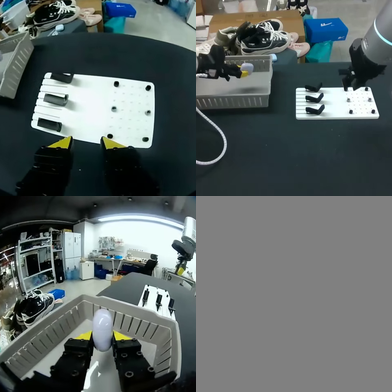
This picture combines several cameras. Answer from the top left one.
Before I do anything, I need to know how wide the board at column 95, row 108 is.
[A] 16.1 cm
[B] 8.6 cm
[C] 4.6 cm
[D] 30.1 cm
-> A
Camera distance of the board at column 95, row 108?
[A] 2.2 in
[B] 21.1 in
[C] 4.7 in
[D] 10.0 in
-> D
